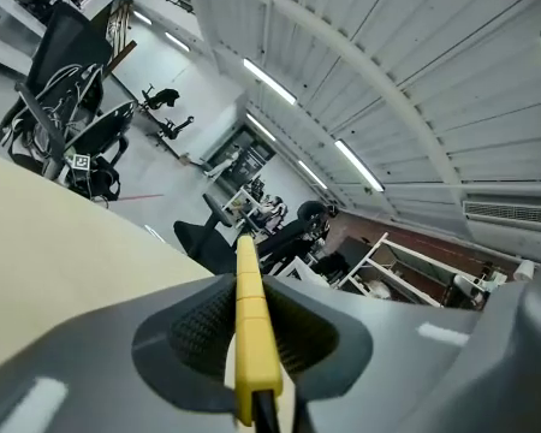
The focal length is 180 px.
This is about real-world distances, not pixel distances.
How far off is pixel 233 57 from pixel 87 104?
3.961 meters

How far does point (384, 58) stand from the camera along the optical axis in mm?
1358

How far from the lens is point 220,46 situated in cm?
294.4

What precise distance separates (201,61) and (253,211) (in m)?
4.186

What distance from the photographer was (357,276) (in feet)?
9.941

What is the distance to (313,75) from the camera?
7.742ft

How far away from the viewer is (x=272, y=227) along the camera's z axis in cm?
449.4

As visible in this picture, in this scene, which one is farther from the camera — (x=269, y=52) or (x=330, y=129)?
(x=330, y=129)

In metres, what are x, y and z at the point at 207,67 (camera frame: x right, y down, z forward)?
(-1.567, -3.854, 3.589)

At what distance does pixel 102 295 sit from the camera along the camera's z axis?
154 mm

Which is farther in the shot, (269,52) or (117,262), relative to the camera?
(269,52)

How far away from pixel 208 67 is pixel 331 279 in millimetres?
5773

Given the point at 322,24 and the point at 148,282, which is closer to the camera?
the point at 148,282

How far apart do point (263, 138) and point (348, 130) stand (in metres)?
2.478

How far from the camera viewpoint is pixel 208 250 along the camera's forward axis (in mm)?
1056

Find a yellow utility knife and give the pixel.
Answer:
(251, 325)

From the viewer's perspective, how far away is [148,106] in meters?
3.646

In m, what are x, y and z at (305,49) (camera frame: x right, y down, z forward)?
(0.593, -2.321, 1.949)
